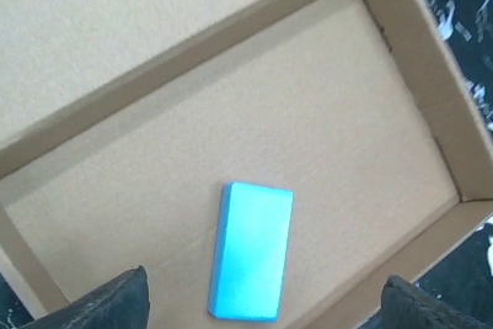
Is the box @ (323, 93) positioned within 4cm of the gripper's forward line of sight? Yep
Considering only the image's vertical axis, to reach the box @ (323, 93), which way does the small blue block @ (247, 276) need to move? Up
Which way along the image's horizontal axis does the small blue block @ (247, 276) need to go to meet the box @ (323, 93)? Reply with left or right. Right
